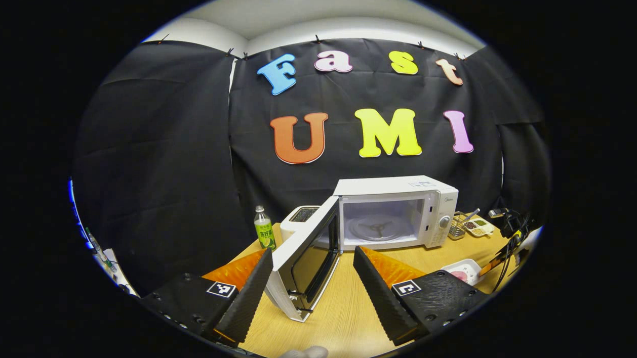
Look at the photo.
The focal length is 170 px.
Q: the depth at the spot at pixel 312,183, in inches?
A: Approximately 31.2 inches.
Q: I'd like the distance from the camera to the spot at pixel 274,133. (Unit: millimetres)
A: The spot at pixel 274,133 sits about 784 millimetres away.
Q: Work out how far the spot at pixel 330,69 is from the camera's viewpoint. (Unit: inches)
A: Depth: 28.2 inches.
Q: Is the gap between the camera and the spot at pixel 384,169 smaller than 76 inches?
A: Yes.
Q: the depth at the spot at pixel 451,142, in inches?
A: 25.9 inches, roughly.
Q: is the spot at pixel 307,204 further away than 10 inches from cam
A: Yes.
